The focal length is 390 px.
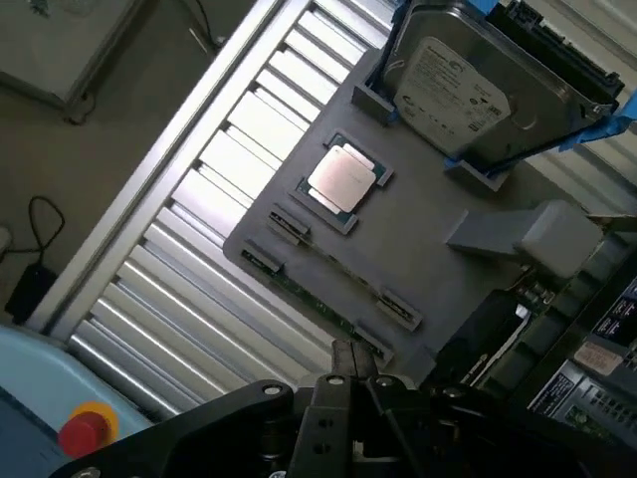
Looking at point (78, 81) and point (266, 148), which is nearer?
point (266, 148)

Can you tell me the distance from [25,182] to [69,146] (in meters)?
0.175

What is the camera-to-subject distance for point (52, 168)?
1157mm

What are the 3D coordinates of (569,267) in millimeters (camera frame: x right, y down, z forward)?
(116, 11, 179)

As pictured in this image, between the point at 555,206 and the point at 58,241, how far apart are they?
1.330 metres

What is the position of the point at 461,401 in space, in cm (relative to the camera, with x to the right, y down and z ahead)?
(3.7, 4.0, 9.9)

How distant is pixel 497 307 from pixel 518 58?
15.9cm

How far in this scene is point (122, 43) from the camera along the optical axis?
1.129 meters

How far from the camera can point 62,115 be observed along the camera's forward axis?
114.5cm

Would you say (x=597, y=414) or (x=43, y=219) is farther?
(x=43, y=219)

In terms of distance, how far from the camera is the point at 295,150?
0.319 meters

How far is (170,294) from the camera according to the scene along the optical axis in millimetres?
336

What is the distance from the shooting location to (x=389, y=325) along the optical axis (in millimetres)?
321

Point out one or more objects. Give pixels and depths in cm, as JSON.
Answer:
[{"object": "ram", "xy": [318, 298], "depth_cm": 32.3}]

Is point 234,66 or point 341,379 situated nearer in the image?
point 341,379

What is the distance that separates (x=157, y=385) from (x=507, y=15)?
35.7 cm

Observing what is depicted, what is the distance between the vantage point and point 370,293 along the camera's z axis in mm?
321

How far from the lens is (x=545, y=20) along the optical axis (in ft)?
1.043
